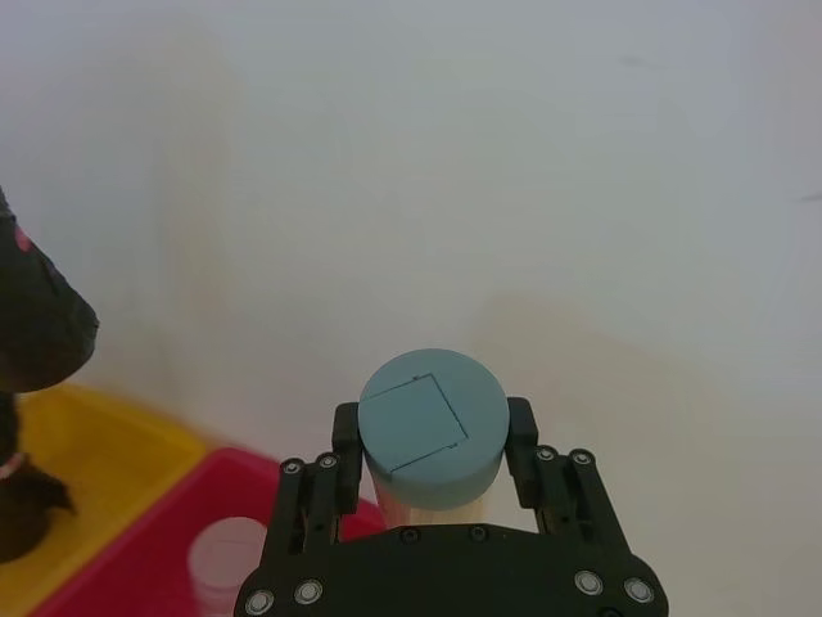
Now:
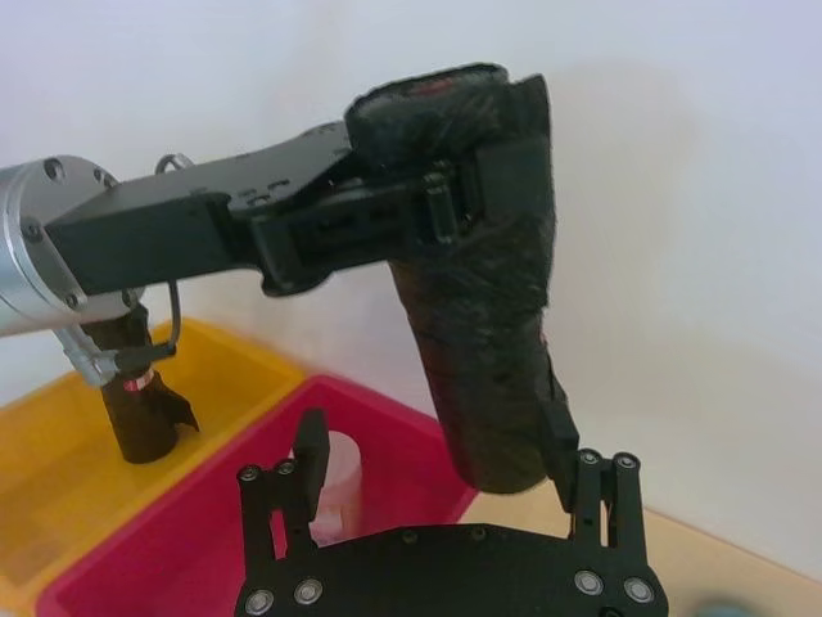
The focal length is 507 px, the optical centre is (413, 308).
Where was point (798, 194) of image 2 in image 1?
[690, 297]
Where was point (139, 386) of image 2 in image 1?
[4, 475]
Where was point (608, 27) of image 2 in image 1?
[525, 134]
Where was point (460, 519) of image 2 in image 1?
hidden
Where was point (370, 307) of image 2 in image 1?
[282, 379]
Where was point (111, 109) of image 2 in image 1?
out of view
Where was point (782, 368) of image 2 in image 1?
[678, 446]
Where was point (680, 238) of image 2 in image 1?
[590, 328]
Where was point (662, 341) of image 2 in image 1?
[573, 420]
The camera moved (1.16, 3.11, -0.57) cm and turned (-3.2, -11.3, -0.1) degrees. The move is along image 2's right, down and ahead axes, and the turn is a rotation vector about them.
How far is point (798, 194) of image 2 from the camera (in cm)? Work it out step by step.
In image 1: (690, 297)
Lens distortion: small
With the camera's turn undone = (690, 297) rotated by (3.2, 11.3, 0.1) degrees = (839, 265)
Parallax in y = 265 − 194 = 71 px
Pixels from centre = 265 − 308 = -43 px
Depth = (focal length × move down − pixels from centre × move ahead) ÷ parallax = (507 × 3.11 − (-43) × (-0.57)) ÷ 71 = (1576.77 − 24.51) ÷ 71 = 1552.26 ÷ 71 = 21.9 cm
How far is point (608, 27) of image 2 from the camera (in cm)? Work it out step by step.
In image 1: (525, 134)
Lens distortion: small
With the camera's turn undone = (525, 134) rotated by (3.2, 11.3, 0.1) degrees = (640, 89)
Parallax in y = 89 − 27 = 62 px
Pixels from centre = 89 − 308 = -219 px
Depth = (focal length × move down − pixels from centre × move ahead) ÷ parallax = (507 × 3.11 − (-219) × (-0.57)) ÷ 62 = (1576.77 − 124.83) ÷ 62 = 1451.94 ÷ 62 = 23.4 cm
